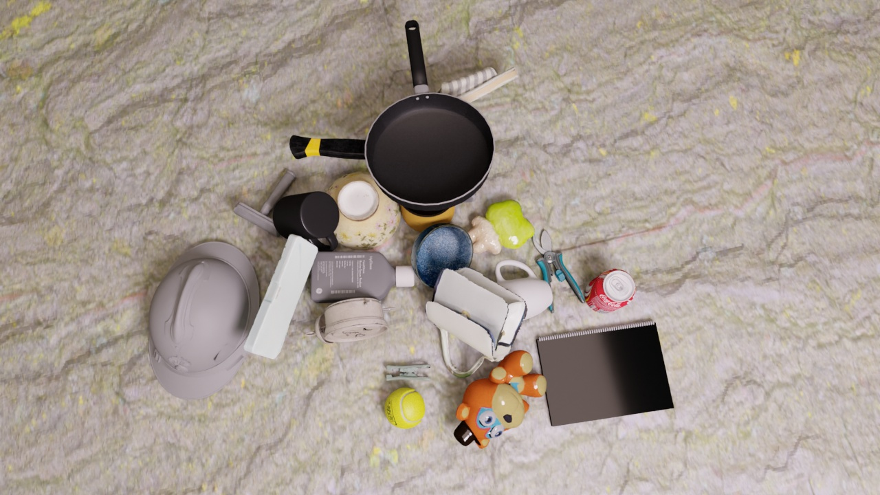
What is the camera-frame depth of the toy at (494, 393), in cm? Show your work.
Opposite edges: (457, 440), (541, 374)
Actual size parallel to the image plane ≈ 17.3 cm
Size in the image = √((541 − 457)² + (440 − 374)²) = 107 px
Focal length ≈ 630 px
Depth = focal length × actual size / size in the image = 630 × 17.3 / 107 = 101.9 cm
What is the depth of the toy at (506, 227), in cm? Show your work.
Opposite edges: (493, 202), (519, 247)
Actual size parallel to the image plane ≈ 9.1 cm
Size in the image = √((519 − 493)² + (247 − 202)²) = 52 px
Depth = focal length × actual size / size in the image = 630 × 9.1 / 52 = 110.2 cm
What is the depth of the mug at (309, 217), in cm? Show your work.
Opposite edges: (271, 217), (339, 217)
Actual size parallel to the image plane ≈ 11.5 cm
Size in the image = 339 − 271 = 68 px
Depth = focal length × actual size / size in the image = 630 × 11.5 / 68 = 106.5 cm
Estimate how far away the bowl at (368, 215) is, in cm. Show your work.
Opposite edges: (364, 173), (364, 248)
Actual size parallel to the image plane ≈ 13.3 cm
Size in the image = 248 − 173 = 75 px
Depth = focal length × actual size / size in the image = 630 × 13.3 / 75 = 111.7 cm
